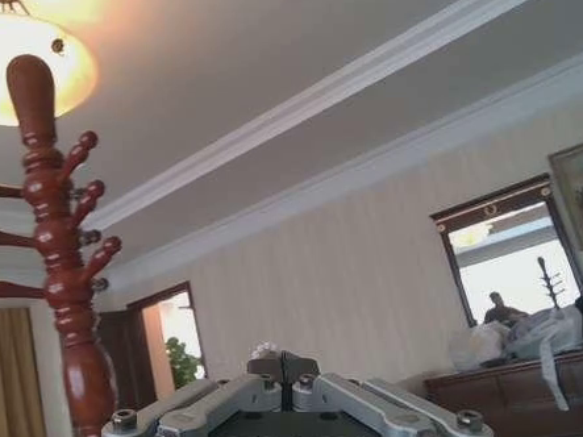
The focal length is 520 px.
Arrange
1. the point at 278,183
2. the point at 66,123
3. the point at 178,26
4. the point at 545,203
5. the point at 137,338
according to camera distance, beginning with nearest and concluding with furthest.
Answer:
the point at 178,26, the point at 66,123, the point at 545,203, the point at 278,183, the point at 137,338

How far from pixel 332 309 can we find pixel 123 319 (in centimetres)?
233.5

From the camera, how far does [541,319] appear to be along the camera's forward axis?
292.3 centimetres

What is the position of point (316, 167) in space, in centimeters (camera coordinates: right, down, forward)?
(18.4, -38.0, 396.0)

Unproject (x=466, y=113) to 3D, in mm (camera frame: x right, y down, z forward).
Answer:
(1164, -696, 3575)

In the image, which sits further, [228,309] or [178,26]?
[228,309]

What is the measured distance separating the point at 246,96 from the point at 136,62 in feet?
2.380

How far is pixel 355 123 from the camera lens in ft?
10.942

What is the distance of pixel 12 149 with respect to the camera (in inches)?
110.67

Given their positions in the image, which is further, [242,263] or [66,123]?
[242,263]

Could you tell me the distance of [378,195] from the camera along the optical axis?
12.777ft

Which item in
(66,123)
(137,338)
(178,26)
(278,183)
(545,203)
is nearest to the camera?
(178,26)

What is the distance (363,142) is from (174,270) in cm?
232.1

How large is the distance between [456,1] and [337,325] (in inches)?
92.47

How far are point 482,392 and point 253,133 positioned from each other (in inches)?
80.04

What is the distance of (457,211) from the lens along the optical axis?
3.513 metres

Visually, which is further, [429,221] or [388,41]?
[429,221]

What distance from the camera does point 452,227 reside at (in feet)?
11.566

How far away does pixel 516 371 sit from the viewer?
2.822m

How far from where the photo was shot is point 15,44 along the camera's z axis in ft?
4.907

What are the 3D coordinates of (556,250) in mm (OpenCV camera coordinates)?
(1582, 198, 3192)

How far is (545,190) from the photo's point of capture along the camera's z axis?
3.252 metres

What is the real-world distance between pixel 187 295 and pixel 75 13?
3234mm
